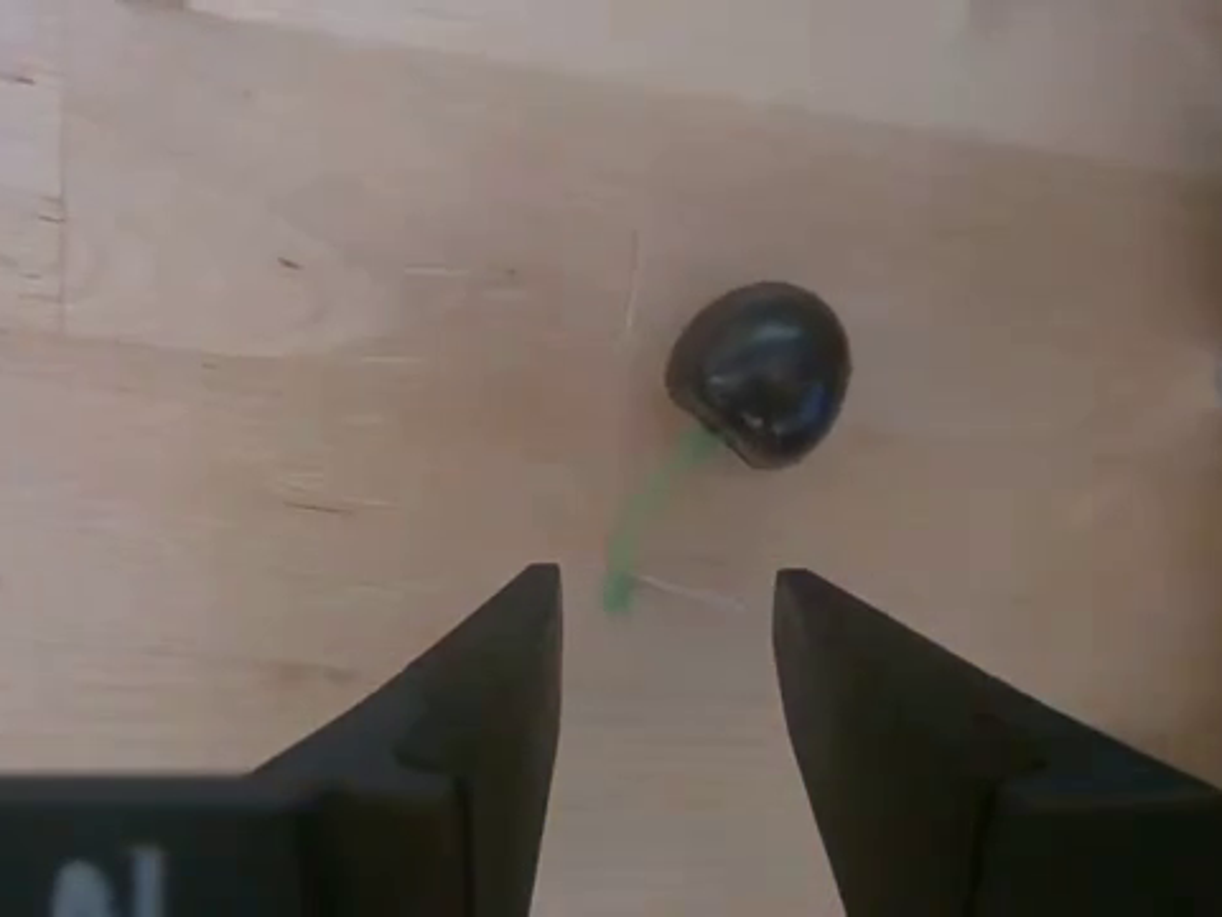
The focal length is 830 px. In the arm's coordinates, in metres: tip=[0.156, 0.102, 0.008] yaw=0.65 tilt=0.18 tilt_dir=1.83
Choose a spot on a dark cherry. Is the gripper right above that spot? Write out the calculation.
Dark cherry: at (759, 375)
Going straight down, the gripper lands at: (655, 546)
Gap right in the image ≈ 0.012 m
Gap up in the image ≈ 0.029 m
Image right, in the arm's axes = (cos(yaw), sin(yaw)) = (cos(0.65), sin(0.65)) = (0.796, 0.605)
Image up, in the arm's axes = (-sin(yaw), cos(yaw)) = (-0.605, 0.796)
Move = gap right * image right + gap up * image up = 0.012 * (0.796, 0.605) + 0.029 * (-0.605, 0.796) = (-0.008, 0.030) m
New position = tip + move = (0.156, 0.102) + (-0.008, 0.030) = (0.148, 0.132) m
Length of the move = sqrt((-0.008)^2 + 0.030^2) = 0.031 m
Lined up (within 0.02 m)? 0.031 >= 0.02, so no
